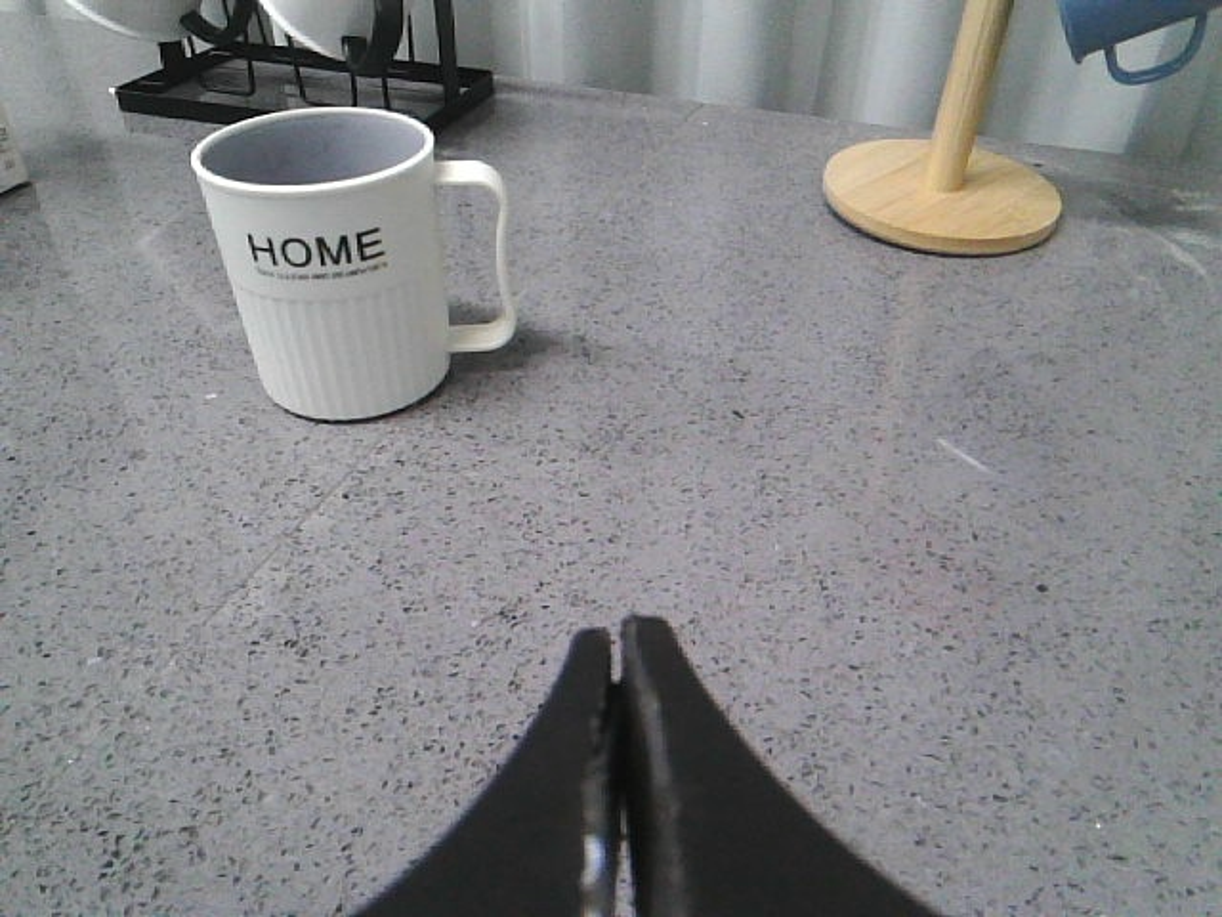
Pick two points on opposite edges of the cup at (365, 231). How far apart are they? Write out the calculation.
Real size ≈ 11.3 cm
Opposite edges: (326, 107), (418, 398)
Size in the image = √((418 - 326)² + (398 - 107)²) = 305 px
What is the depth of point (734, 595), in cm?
29.0
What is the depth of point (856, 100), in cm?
65.4
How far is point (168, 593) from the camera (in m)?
0.290
